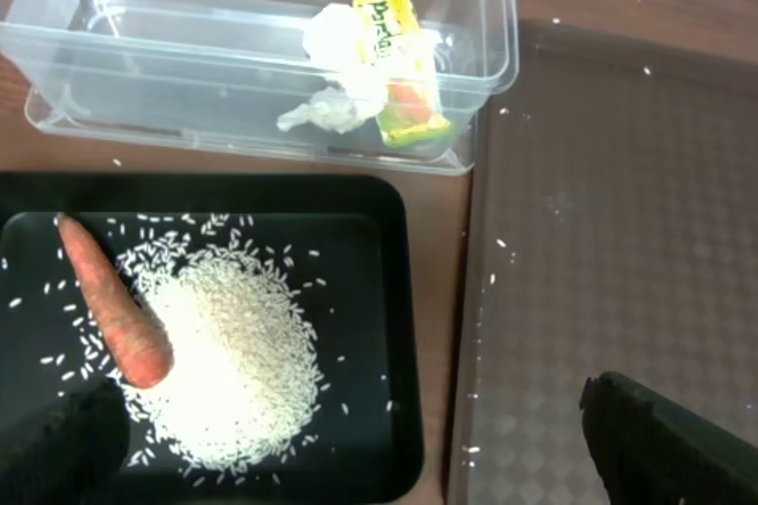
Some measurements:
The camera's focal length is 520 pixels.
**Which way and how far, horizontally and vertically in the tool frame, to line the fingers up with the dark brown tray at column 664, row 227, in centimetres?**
right: 23.1; down: 9.9

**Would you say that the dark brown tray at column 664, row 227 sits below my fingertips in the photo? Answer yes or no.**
No.

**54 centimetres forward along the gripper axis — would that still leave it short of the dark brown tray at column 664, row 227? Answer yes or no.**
No.

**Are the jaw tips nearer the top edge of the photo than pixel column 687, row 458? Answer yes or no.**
Yes.

